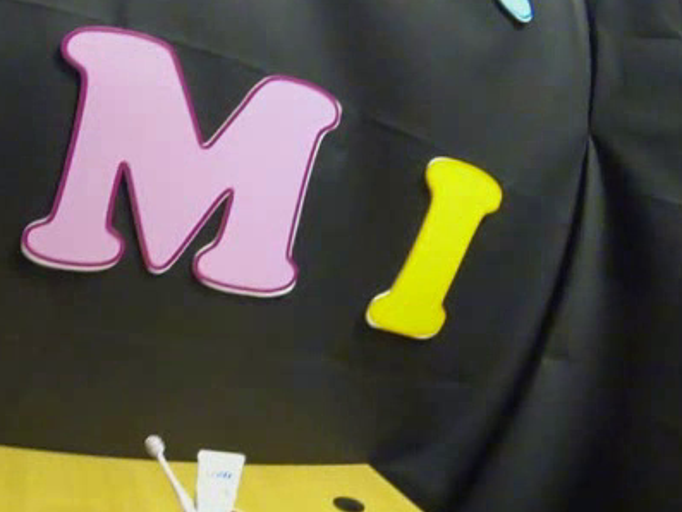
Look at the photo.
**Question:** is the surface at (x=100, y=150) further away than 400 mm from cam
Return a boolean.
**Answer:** True

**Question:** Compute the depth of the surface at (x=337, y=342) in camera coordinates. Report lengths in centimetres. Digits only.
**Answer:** 81

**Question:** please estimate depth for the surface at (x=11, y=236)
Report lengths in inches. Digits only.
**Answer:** 20

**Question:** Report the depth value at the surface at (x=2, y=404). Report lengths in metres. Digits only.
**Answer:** 0.56

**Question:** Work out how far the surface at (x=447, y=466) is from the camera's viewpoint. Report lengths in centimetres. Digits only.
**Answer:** 107

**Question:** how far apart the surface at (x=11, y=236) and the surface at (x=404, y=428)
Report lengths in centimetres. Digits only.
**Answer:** 75

